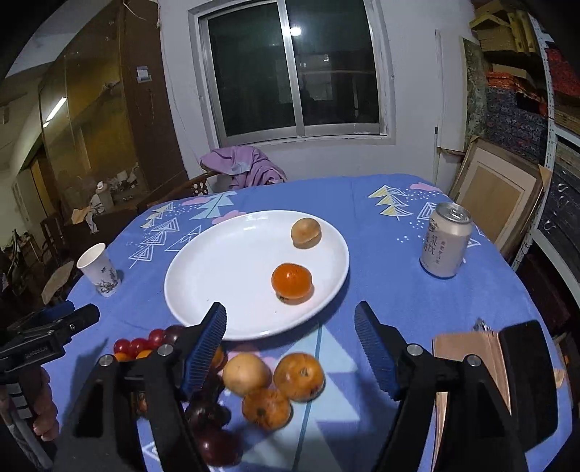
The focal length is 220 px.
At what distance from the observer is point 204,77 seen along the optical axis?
1.059 metres

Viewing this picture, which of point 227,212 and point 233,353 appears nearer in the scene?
point 233,353

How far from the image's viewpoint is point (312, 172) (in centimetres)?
133.6

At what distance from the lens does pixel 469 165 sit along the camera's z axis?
972 millimetres

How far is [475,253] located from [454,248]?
10.0cm

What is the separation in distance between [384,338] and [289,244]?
28.4 cm

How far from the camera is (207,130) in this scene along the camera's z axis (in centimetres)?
122.4

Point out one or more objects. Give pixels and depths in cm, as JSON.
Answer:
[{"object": "orange tangerine", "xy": [291, 282], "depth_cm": 23.7}, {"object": "brown notebook", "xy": [456, 346], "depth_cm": 17.2}, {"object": "tan loquat", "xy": [305, 231], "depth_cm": 32.4}, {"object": "drink can", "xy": [446, 243], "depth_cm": 23.0}, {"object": "white plate", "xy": [217, 268], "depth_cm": 33.2}]

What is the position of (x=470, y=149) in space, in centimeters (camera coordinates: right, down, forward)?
(109.7, -60.0, 93.9)

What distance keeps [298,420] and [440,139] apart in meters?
1.521

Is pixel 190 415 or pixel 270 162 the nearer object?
pixel 190 415

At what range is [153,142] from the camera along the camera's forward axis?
3.313 feet

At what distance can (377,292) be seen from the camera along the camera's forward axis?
0.264 meters

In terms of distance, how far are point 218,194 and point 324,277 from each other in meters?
0.430

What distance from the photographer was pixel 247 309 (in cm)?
26.3

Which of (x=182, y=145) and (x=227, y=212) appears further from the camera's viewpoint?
(x=182, y=145)

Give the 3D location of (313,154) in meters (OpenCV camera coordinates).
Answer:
(0.134, -0.568, 1.277)

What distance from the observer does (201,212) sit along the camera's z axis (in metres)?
0.520
